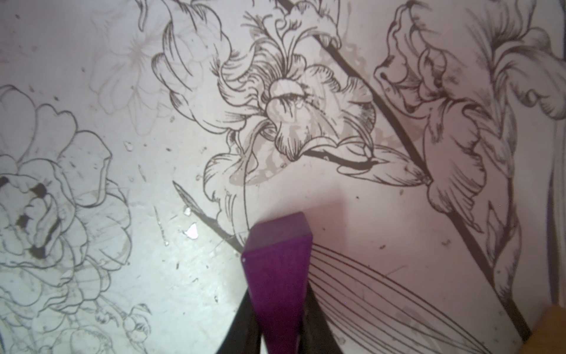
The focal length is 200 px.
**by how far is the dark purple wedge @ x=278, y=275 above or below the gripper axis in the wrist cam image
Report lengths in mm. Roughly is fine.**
Estimate: 27 millimeters up.

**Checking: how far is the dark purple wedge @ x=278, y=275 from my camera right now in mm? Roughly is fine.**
Looks like 69 millimeters.

